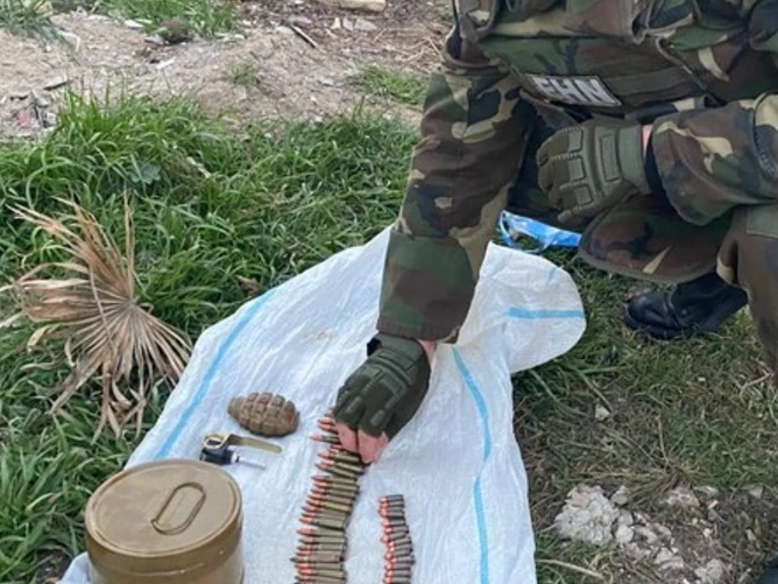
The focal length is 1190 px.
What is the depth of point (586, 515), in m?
2.484
